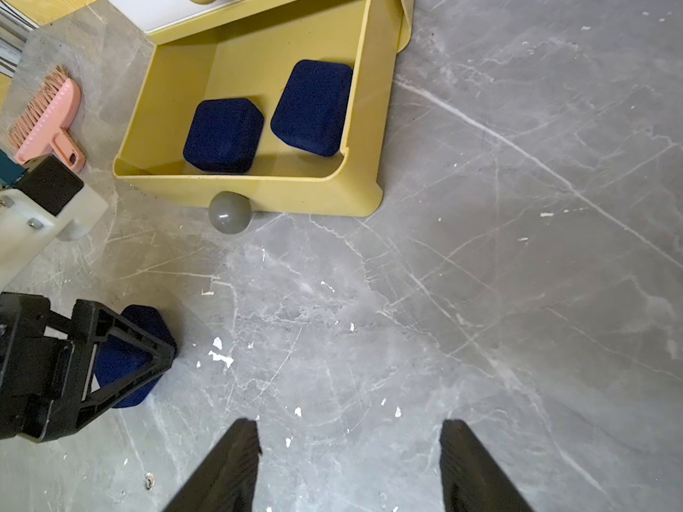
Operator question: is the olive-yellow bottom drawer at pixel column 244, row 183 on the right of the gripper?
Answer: no
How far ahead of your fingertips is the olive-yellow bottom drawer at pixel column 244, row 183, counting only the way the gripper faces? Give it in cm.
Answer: 14.8
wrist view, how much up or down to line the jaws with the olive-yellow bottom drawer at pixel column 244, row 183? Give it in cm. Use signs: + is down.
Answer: -1.8
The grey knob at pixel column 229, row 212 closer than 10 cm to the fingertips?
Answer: no
